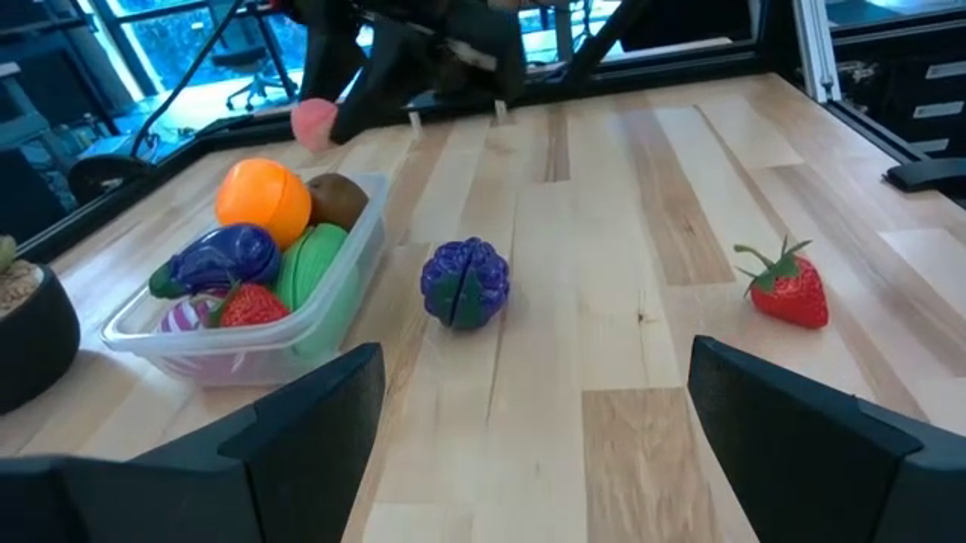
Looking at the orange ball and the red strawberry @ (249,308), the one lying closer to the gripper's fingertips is the red strawberry.
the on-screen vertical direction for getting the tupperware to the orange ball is up
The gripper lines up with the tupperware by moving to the left.
